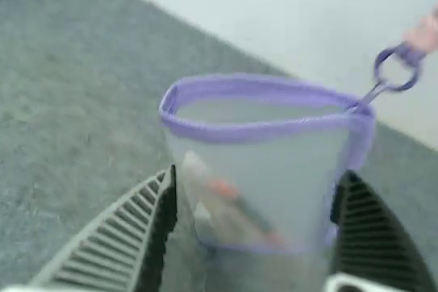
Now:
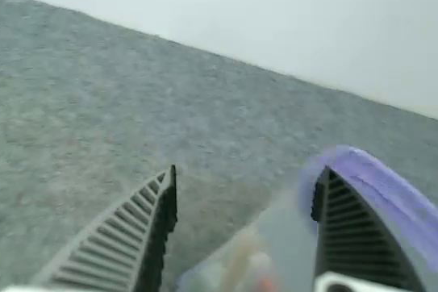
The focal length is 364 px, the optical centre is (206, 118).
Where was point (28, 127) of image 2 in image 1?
[103, 87]
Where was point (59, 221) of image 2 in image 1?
[116, 162]
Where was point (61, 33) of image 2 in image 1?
[138, 19]
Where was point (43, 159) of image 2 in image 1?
[110, 114]
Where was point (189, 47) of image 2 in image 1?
[239, 49]
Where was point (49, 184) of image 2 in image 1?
[112, 133]
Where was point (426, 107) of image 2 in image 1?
out of view
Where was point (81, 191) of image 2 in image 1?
[135, 144]
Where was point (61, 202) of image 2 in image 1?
[119, 149]
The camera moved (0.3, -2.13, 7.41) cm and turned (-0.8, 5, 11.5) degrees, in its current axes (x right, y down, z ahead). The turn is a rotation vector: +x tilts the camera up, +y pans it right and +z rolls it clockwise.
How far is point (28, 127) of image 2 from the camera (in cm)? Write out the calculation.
In image 1: (103, 87)
Lens distortion: small
Corrected for the turn = (103, 87) rotated by (0.8, -5, -11.5) degrees = (63, 106)
Disparity in x = 63 - 28 = 35 px
Pixels from centre = 63 - 206 = -143 px
Depth = (focal length × move right - pixels from centre × move ahead) / disparity = (364 × 0.3 - (-143) × 7.41) / 35 = (109.2 - (-1059.63)) / 35 = 1168.83 / 35 = 33.4 cm
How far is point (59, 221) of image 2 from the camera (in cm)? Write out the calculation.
In image 1: (116, 162)
Lens distortion: small
Corrected for the turn = (116, 162) rotated by (0.8, -5, -11.5) degrees = (92, 179)
Disparity in y = 179 - 221 = -42 px
Pixels from centre = 179 - 118 = 61 px
Depth = (focal length × move down - pixels from centre × move ahead) / disparity = (364 × (-2.13) - 61 × 7.41) / (-42) = (-775.32 - 452.01) / (-42) = -1227.33 / (-42) = 29.2 cm
